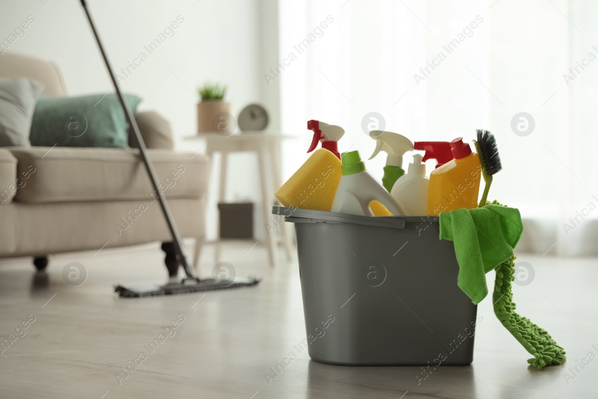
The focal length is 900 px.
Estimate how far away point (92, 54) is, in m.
3.844
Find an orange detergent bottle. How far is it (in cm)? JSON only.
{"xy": [455, 181], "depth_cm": 150.5}
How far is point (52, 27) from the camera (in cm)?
367.2
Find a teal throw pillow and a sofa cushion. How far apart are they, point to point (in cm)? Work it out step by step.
Teal throw pillow: at (82, 121), depth ≈ 290.1 cm
Sofa cushion: at (106, 174), depth ≈ 265.9 cm
Offset in the image plane ≈ 21.9 cm
Depth offset = 290.1 − 265.9 = 24.2 cm
Total distance = √(offset in the image plane² + depth offset²) = √(21.9² + 24.2²) = 32.6 cm
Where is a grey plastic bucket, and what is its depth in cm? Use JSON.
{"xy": [379, 291], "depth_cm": 152.4}
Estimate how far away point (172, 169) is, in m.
2.875
